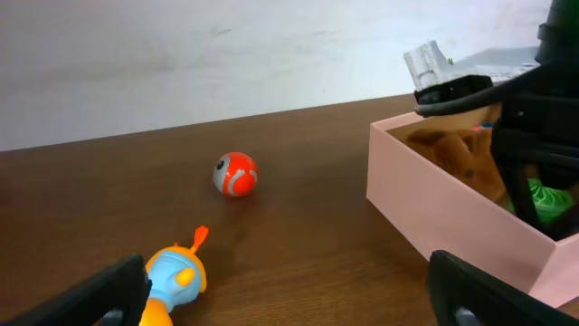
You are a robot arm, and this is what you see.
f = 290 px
### To narrow the gripper's gap from the blue-and-orange toy at (175, 270), is a move to the left or to the right needed?
Left

### Looking at the photo, should the gripper move up or down to decrease its distance from the blue-and-orange toy at (175, 270)?
Down

### Someone wants to drag the blue-and-orange toy at (175, 270) to the box at (441, 214). Do they drag it right or left in the picture?
Right

